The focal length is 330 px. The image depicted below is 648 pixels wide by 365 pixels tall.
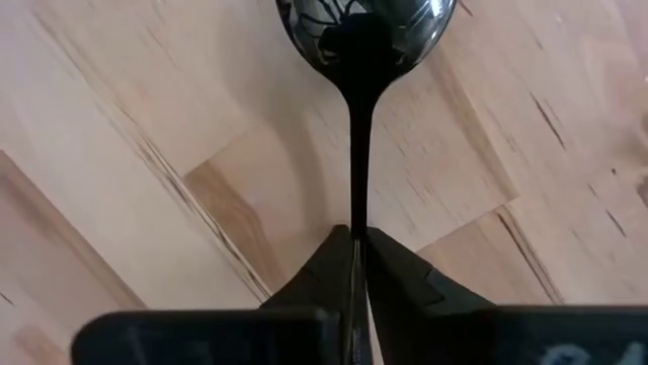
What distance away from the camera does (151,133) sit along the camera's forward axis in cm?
9.3

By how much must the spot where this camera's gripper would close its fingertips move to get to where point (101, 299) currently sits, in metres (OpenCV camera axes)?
(-0.088, 0.021, 0.001)

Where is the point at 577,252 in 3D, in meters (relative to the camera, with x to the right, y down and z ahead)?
(0.077, 0.022, 0.101)

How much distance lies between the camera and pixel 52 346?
0.383 ft

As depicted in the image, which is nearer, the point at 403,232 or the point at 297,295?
the point at 297,295

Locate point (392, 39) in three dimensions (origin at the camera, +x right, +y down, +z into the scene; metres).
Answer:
(0.013, -0.031, 0.071)

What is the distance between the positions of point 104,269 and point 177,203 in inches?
1.43

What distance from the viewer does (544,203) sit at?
0.10 m

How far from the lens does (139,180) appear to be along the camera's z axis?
0.318 ft

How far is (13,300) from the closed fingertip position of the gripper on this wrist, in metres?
0.12

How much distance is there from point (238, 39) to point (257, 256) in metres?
0.06

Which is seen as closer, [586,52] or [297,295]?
[297,295]

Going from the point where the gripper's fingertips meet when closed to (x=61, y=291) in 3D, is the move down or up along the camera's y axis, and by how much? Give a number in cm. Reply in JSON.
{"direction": "down", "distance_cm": 1.8}

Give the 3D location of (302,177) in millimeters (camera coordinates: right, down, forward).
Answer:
(-8, -1, 96)

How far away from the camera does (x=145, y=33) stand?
85 mm

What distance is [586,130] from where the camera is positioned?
0.295 ft

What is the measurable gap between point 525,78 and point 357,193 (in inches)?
2.11

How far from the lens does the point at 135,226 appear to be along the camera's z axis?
0.10 meters

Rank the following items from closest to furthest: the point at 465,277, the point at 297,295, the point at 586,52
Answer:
the point at 297,295, the point at 586,52, the point at 465,277

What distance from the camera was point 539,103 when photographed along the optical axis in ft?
0.29

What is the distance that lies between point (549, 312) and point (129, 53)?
0.10 meters

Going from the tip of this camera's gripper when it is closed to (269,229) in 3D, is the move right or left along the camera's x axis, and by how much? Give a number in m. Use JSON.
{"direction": "left", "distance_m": 0.029}

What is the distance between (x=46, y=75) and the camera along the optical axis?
0.09m

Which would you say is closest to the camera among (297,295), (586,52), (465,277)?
(297,295)

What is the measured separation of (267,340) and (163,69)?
0.08 metres

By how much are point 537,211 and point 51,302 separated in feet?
0.53

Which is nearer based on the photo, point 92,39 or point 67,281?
point 92,39
